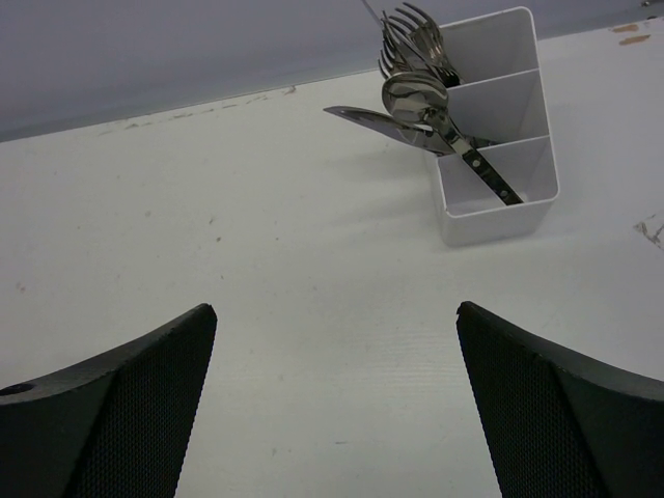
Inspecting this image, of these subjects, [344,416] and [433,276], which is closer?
[344,416]

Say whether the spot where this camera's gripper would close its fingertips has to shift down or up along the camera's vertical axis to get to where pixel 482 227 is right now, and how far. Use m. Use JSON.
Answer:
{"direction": "up", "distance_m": 0.043}

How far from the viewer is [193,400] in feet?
0.420

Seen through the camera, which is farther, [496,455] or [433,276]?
[433,276]

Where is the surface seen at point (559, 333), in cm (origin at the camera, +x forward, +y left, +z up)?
(36.1, -19.5, -6.9)

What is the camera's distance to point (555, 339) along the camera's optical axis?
0.359 m

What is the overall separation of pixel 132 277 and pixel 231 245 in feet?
0.413

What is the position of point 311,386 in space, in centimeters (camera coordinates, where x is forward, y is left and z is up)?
(38.7, 2.7, -12.4)

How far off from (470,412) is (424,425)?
4.1 cm

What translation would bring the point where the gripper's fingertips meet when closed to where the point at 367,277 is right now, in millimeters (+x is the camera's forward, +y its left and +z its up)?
(266, -29, -4)

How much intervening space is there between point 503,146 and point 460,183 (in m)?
0.054

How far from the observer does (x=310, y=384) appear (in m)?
0.388

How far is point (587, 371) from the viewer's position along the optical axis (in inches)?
3.25

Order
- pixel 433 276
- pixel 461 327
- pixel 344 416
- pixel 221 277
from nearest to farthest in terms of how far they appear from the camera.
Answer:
pixel 461 327
pixel 344 416
pixel 433 276
pixel 221 277

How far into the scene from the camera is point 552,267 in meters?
0.383

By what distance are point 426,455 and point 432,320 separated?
0.118 meters

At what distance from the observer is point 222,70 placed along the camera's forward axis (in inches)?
21.80

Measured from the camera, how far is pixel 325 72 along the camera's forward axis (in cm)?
53.4

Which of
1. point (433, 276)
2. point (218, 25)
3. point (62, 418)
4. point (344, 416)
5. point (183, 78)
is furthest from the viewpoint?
point (183, 78)

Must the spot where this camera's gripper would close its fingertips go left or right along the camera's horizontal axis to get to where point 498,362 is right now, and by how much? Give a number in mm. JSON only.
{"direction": "right", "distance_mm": 45}

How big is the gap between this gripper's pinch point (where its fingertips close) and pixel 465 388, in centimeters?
25.8

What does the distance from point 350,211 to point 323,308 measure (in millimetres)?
111

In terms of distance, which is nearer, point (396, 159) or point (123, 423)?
point (123, 423)

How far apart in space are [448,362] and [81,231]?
1.535ft

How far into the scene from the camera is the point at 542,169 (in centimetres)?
35.1

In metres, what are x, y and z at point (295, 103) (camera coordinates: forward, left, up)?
(0.519, 0.058, 0.194)

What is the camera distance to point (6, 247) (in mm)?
529
